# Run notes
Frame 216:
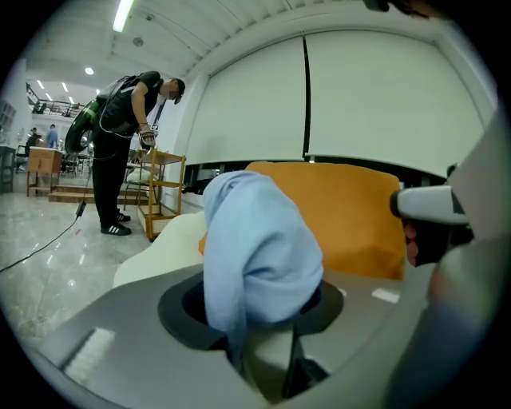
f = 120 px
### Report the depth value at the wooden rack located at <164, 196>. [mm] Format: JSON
{"value_mm": 1672}

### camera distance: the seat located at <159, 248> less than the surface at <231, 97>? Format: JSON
{"value": true}

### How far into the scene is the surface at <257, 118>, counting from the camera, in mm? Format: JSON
{"value_mm": 989}

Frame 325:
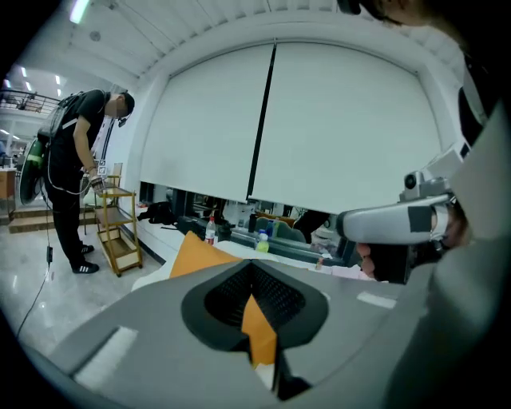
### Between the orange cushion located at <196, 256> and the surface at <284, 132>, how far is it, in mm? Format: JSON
{"value_mm": 909}

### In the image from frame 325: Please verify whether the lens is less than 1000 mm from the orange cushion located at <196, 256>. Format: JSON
{"value": true}

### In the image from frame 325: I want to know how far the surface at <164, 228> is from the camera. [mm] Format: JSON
{"value_mm": 983}

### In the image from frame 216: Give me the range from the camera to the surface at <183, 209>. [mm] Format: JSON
{"value_mm": 1245}

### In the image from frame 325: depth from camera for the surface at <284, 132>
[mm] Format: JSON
{"value_mm": 771}

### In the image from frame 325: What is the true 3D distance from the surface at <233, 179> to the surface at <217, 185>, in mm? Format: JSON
{"value_mm": 155}

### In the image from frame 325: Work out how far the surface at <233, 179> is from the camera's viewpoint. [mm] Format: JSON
{"value_mm": 890}

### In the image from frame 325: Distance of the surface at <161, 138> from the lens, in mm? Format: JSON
{"value_mm": 1189}

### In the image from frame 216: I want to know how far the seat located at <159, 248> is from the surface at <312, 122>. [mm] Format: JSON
{"value_mm": 1105}

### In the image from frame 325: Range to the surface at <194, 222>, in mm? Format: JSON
{"value_mm": 1082}

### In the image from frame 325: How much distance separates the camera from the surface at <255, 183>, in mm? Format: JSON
{"value_mm": 845}

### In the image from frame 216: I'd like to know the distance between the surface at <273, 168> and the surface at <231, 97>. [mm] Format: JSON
{"value_mm": 1516}

